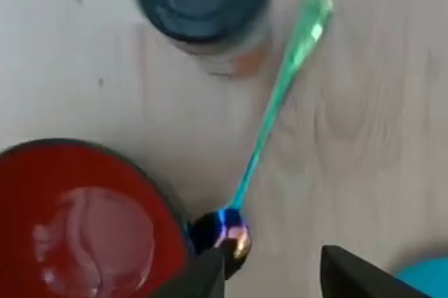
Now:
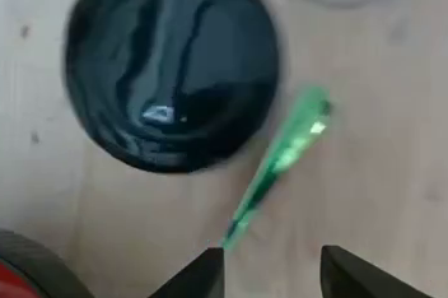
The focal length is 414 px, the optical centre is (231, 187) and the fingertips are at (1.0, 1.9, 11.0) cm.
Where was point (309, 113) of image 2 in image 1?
[310, 21]
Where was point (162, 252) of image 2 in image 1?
[213, 155]
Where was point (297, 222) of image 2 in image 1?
[318, 109]
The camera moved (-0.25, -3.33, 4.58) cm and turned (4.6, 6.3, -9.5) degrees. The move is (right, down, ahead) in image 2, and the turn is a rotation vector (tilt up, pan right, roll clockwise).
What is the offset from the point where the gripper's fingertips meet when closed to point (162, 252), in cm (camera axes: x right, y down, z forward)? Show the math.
Match in image 1: (213, 155)
Lens distortion: small
Corrected for the turn = (213, 155) rotated by (-4.6, -6.3, 9.5) degrees = (170, 182)
Disparity in y = 182 - 252 = -70 px
Pixels from centre = 182 - 187 = -5 px
Depth = (focal length * move down - pixels from centre * move ahead) / disparity = (414 * (-3.33) - (-5) * 4.58) / (-70) = (-1378.62 - (-22.9)) / (-70) = -1355.72 / (-70) = 19.4 cm
Right of the camera = (x - centre x) * depth / focal length = (162 - 231) * 19.4 / 414 = -3.2 cm
Down from the camera = (y - centre y) * depth / focal length = (252 - 187) * 19.4 / 414 = 3.0 cm
From the fingertips = (right, down, depth) - fingertips = (-3.2, 3.0, 19.4) - (1.0, 1.9, 11.0) = (-4.2, 1.1, 8.4) cm
Would closing now pinch that exact spot? no
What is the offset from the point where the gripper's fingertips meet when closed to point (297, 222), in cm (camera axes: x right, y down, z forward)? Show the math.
Match in image 1: (318, 109)
Lens distortion: small
Corrected for the turn = (318, 109) rotated by (-4.6, -6.3, 9.5) degrees = (279, 155)
Disparity in y = 155 - 222 = -67 px
Pixels from centre = 155 - 187 = -32 px
Depth = (focal length * move down - pixels from centre * move ahead) / disparity = (414 * (-3.33) - (-32) * 4.58) / (-67) = (-1378.62 - (-146.56)) / (-67) = -1232.06 / (-67) = 18.4 cm
Right of the camera = (x - centre x) * depth / focal length = (297 - 231) * 18.4 / 414 = 2.9 cm
Down from the camera = (y - centre y) * depth / focal length = (222 - 187) * 18.4 / 414 = 1.6 cm
From the fingertips = (right, down, depth) - fingertips = (2.9, 1.6, 18.4) - (1.0, 1.9, 11.0) = (1.9, -0.3, 7.4) cm
Would closing now pinch that exact spot? no
